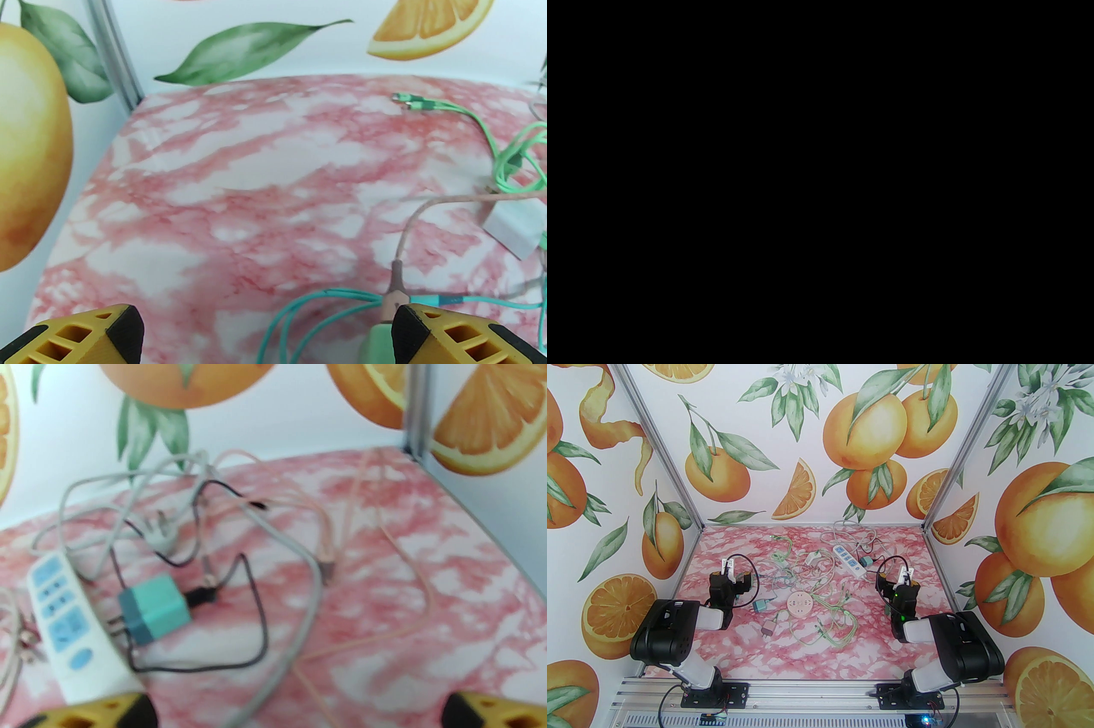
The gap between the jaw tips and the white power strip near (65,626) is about 20 cm.
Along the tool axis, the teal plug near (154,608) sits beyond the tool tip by 11 cm.
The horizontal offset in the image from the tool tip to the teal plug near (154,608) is 10 cm to the left.
